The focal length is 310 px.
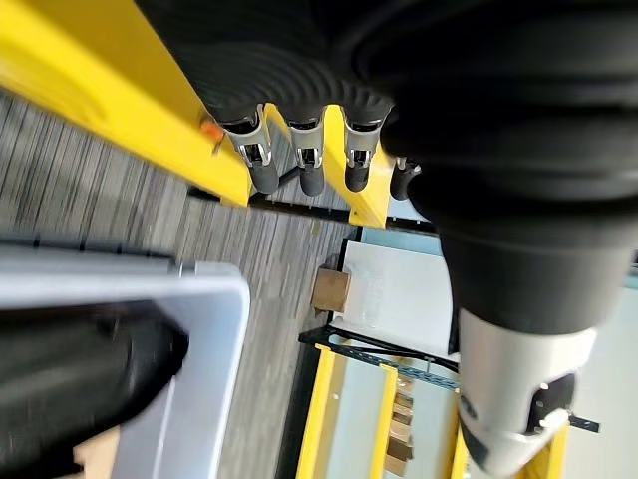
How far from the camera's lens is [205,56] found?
0.236 ft

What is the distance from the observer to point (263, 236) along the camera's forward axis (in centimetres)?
114.9

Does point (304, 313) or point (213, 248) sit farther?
point (304, 313)

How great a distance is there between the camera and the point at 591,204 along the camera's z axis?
0.158 feet

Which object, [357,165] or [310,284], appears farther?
[310,284]

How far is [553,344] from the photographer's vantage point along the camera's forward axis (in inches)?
2.44

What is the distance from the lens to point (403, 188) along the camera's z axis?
0.166 metres

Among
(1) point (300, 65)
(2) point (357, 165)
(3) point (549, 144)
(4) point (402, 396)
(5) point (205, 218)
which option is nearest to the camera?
(3) point (549, 144)

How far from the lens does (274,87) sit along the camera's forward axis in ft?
0.263

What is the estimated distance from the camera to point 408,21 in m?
0.048

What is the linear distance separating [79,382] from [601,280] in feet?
1.269

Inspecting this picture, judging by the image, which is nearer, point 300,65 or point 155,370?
point 300,65

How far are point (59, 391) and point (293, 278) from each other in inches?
43.44

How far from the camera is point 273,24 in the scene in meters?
0.060

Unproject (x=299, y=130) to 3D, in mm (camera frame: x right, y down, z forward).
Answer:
(-12, -56, 137)

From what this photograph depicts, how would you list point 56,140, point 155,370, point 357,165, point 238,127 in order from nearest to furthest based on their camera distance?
point 238,127 → point 357,165 → point 155,370 → point 56,140

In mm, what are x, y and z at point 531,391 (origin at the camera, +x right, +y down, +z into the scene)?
(45, 29, 68)

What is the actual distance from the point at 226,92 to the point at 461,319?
8.4 cm

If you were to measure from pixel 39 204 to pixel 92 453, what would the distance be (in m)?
0.488

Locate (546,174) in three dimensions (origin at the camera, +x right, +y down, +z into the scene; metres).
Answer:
(0.033, -0.013, 0.047)

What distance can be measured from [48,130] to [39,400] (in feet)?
1.776

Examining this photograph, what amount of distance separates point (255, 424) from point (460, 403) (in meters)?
1.359

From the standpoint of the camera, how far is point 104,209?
2.215ft
